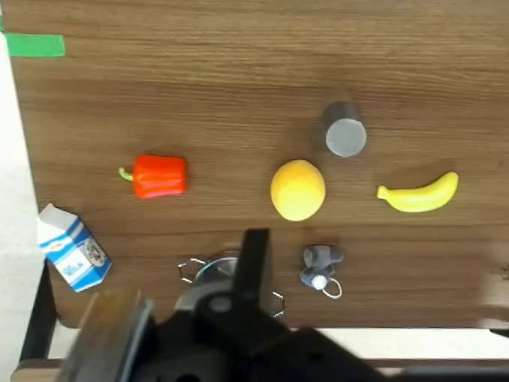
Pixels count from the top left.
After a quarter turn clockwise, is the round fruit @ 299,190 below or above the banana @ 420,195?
above
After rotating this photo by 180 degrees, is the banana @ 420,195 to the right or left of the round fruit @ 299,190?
left
